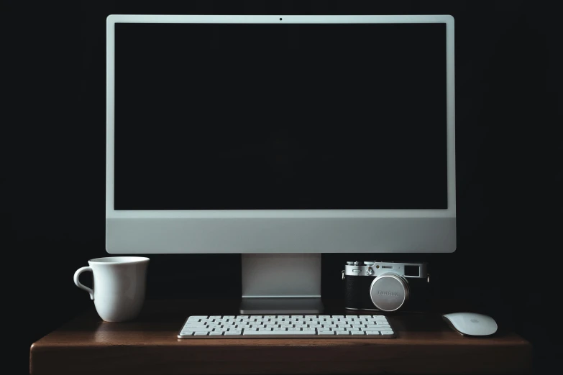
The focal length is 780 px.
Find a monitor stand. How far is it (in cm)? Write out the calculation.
Location: (281, 284)
Opposite edges: (242, 284), (320, 283)
Apparent span = √((320 - 242)² + (284 - 283)²) = 78 px
Physical span ≈ 12.4 cm
Depth = focal length × physical span / apparent span = 780 × 12.4 / 78 = 124.0 cm
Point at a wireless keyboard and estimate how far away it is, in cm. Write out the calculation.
Location: (287, 326)
Opposite edges: (180, 330), (391, 328)
Apparent span = √((391 - 180)² + (330 - 328)²) = 211 px
Physical span ≈ 28.3 cm
Depth = focal length × physical span / apparent span = 780 × 28.3 / 211 = 104.6 cm
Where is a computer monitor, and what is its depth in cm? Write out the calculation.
Location: (281, 141)
Opposite edges: (108, 139), (454, 144)
Apparent span = √((454 - 108)² + (144 - 139)²) = 346 px
Physical span ≈ 53.8 cm
Depth = focal length × physical span / apparent span = 780 × 53.8 / 346 = 121.3 cm
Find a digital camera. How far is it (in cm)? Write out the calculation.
Location: (386, 285)
Opposite edges: (346, 284), (428, 288)
Apparent span = √((428 - 346)² + (288 - 284)²) = 82 px
Physical span ≈ 12.6 cm
Depth = focal length × physical span / apparent span = 780 × 12.6 / 82 = 119.9 cm
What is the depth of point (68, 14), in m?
1.391
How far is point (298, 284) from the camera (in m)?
1.240
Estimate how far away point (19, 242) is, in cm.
135.8
